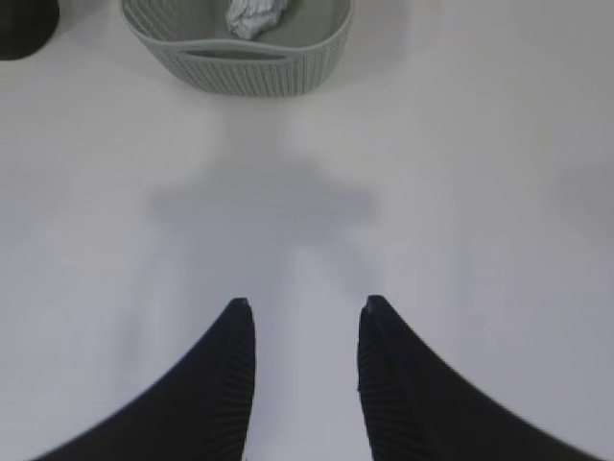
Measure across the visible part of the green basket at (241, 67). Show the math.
True size ≈ 12.7 cm
Edges: (147, 48), (343, 48)
Apparent size = 343 - 147 = 196 px
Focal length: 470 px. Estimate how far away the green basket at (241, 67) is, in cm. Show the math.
Distance from the camera = focal length · true size / apparent size = 470 · 12.7 / 196 = 30.5 cm
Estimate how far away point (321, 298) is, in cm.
34.5
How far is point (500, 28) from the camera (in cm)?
38.3
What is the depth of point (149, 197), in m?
0.363
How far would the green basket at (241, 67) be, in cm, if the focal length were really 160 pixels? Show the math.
Distance from the camera = focal length · true size / apparent size = 160 · 12.7 / 196 = 10.4 cm
